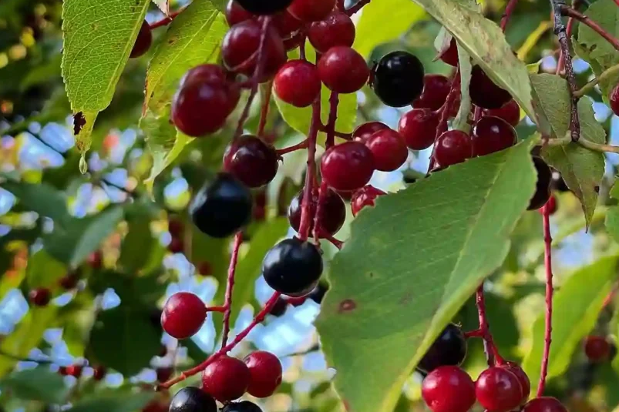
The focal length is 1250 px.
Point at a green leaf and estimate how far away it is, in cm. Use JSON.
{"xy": [415, 276], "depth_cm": 16.7}
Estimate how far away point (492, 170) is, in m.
0.179
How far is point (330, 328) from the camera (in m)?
0.164
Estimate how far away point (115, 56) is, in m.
0.213
